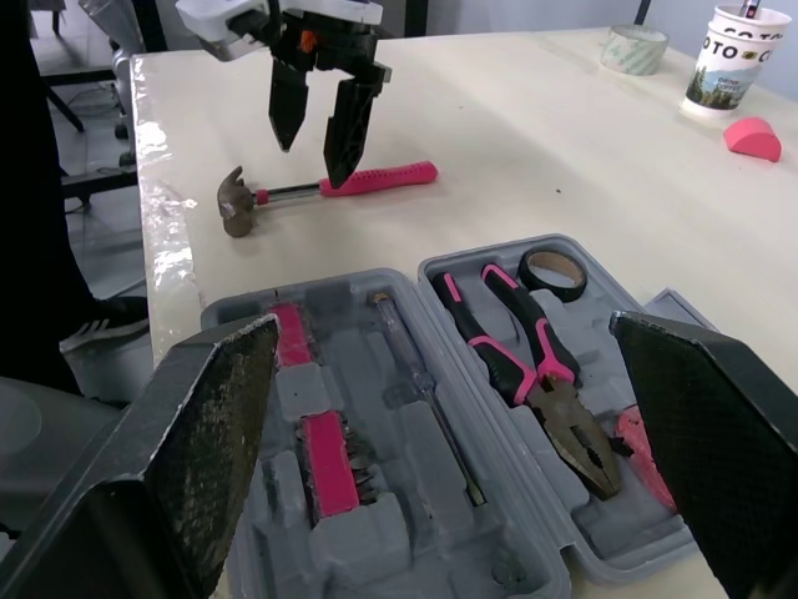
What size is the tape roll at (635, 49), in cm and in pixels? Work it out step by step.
Actual span ≈ 7.5 cm
Endpoints: (607, 40), (661, 58)
Span in the image = √((661 − 607)² + (58 − 40)²) = 57 px
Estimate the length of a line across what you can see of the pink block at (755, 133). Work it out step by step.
Actual span ≈ 3.7 cm
Endpoints: (750, 154), (759, 118)
Span in the image = √((759 − 750)² + (154 − 118)²) = 37 px
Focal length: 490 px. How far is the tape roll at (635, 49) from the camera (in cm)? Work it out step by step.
Depth = focal length × actual span / span in the image = 490 × 7.5 / 57 = 64.5 cm
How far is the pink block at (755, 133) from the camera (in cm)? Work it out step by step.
Depth = focal length × actual span / span in the image = 490 × 3.7 / 37 = 49.0 cm
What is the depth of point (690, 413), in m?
0.075
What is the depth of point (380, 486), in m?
0.216
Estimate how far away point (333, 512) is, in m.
0.201
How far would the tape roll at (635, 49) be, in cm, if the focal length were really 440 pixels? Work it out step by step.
Depth = focal length × actual span / span in the image = 440 × 7.5 / 57 = 57.9 cm
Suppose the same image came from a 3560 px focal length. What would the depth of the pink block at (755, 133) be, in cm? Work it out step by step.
Depth = focal length × actual span / span in the image = 3560 × 3.7 / 37 = 356.0 cm
